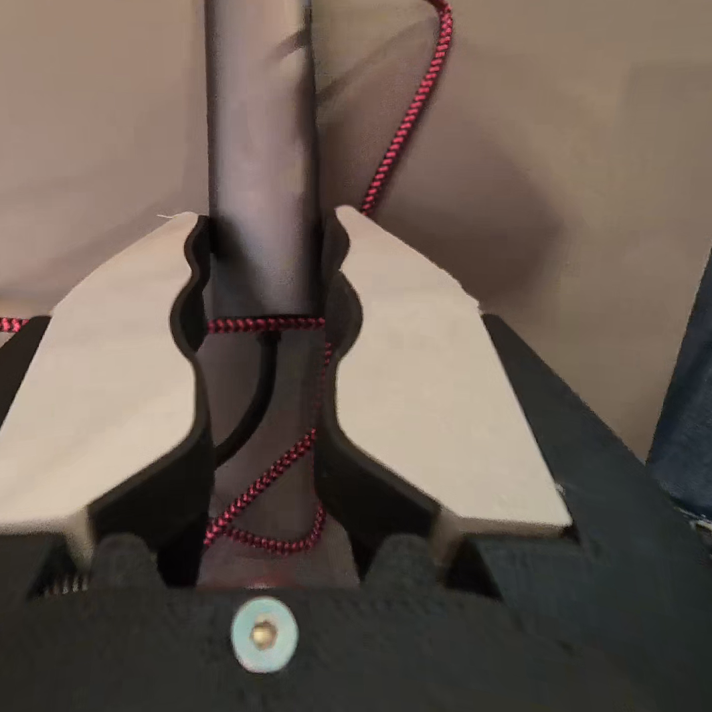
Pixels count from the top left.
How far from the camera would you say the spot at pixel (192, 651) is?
5.1 cm
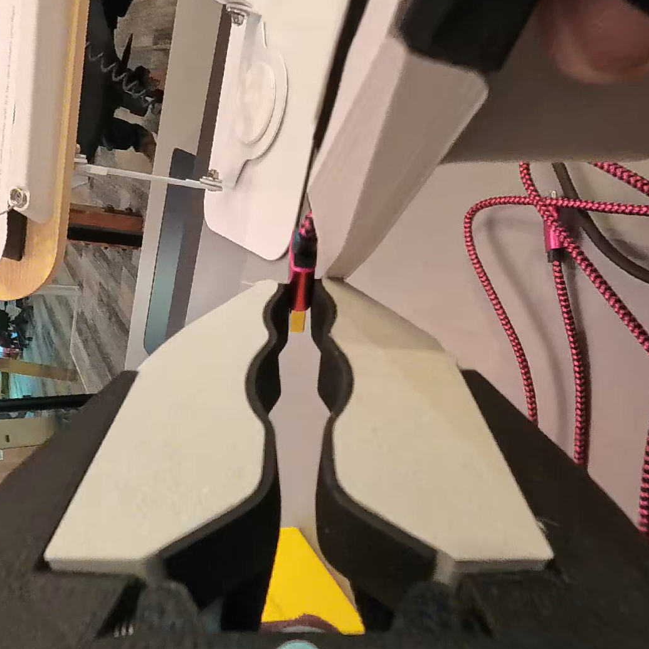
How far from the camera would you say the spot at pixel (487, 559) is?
6.4 cm
